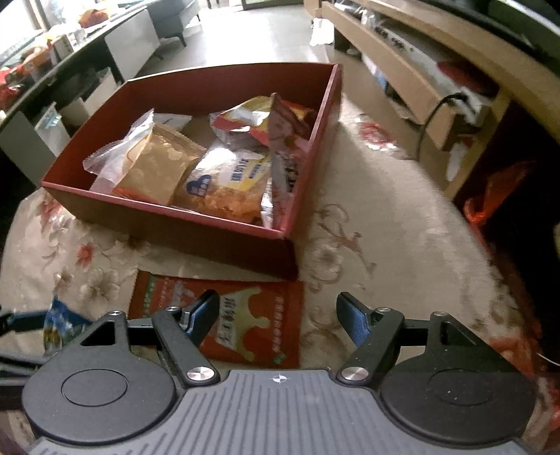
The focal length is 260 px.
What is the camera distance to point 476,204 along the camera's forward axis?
0.872 ft

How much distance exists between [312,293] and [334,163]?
4.59 inches

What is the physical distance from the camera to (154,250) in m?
0.20

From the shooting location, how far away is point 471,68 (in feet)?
0.72

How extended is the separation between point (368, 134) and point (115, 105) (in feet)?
0.99

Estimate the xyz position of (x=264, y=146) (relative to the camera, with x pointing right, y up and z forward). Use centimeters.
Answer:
(-1.2, 7.0, 19.7)

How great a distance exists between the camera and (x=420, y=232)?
0.18 meters

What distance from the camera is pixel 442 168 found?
0.39 metres

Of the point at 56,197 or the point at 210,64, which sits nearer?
the point at 56,197

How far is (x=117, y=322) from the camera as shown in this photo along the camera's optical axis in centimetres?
7.5

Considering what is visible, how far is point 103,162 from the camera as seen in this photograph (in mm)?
181

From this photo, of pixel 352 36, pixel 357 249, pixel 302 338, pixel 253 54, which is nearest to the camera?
pixel 302 338

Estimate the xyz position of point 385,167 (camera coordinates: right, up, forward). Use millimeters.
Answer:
(95, 60, 214)

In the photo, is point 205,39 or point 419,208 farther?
point 205,39

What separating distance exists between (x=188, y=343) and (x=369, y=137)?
0.782ft

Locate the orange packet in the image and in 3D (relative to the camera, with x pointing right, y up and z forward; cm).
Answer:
(244, 325), at (-2.2, -5.8, 16.0)

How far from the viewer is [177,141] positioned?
0.625 ft

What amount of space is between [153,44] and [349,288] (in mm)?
1576
